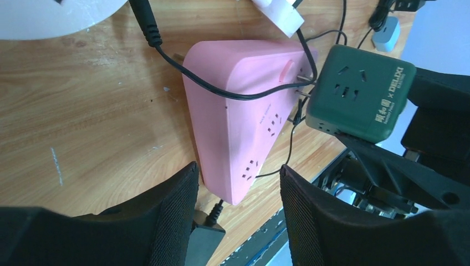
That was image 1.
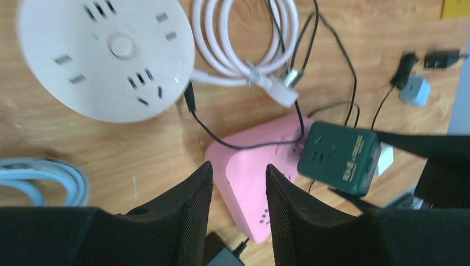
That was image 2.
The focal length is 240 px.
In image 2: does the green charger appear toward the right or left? right
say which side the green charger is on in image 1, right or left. right
